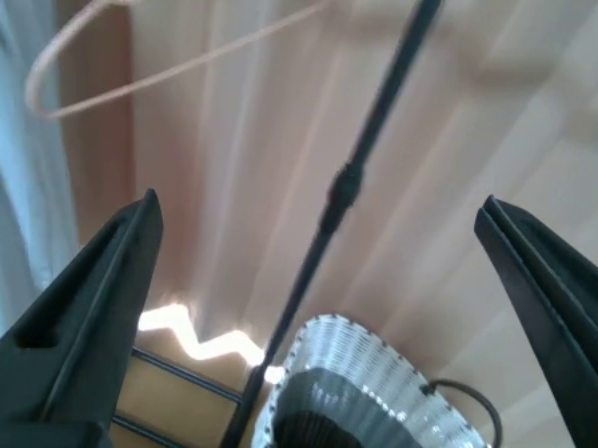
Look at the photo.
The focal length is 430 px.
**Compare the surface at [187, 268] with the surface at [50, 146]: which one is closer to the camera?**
the surface at [50, 146]

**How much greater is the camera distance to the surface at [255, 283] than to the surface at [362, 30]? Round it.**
approximately 0.42 metres

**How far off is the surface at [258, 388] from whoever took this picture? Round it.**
approximately 1.02 metres

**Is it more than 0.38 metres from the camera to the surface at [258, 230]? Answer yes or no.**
yes

